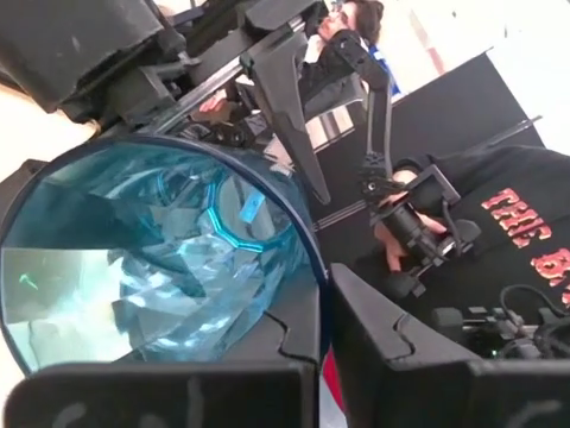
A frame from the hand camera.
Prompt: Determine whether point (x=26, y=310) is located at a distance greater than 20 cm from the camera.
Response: Nope

